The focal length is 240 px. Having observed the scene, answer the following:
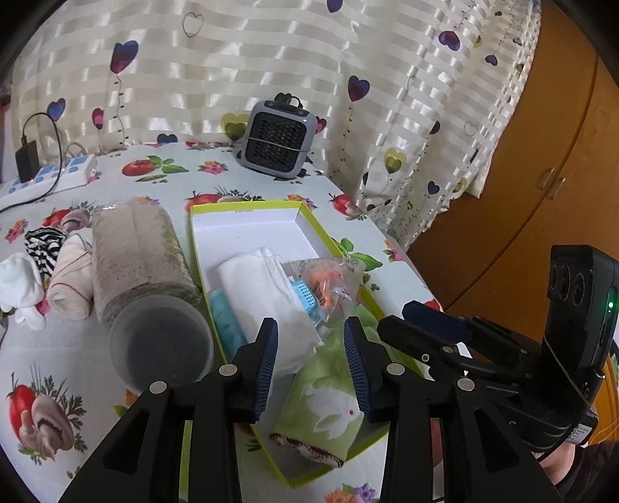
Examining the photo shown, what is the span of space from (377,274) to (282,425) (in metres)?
0.236

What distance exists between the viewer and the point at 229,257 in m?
0.251

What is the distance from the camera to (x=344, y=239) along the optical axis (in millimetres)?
352

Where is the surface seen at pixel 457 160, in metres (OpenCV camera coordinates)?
(0.499, -0.346, 0.638)

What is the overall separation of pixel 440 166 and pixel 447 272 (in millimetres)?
440

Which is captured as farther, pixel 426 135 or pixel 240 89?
pixel 426 135

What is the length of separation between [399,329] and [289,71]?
0.516m

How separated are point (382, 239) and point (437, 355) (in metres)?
0.281

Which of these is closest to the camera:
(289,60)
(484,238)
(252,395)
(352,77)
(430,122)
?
(252,395)

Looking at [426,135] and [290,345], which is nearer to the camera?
[290,345]

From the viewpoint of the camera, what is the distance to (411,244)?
1.000m

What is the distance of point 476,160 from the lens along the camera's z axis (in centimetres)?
64.2

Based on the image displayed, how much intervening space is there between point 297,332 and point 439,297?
979 mm

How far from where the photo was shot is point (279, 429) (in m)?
0.133

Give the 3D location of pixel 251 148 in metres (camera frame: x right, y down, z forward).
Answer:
(-0.102, -0.202, 0.380)

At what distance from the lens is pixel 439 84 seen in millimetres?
431

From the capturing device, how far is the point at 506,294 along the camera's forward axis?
67.5 cm

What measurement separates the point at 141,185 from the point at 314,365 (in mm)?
350

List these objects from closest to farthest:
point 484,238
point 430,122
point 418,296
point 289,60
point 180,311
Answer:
1. point 180,311
2. point 418,296
3. point 289,60
4. point 430,122
5. point 484,238

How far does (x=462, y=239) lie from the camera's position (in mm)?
813

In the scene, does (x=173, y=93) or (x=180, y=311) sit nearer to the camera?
(x=180, y=311)

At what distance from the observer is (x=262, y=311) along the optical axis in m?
0.160

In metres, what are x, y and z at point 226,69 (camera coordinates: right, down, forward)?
(-0.161, -0.375, 0.328)
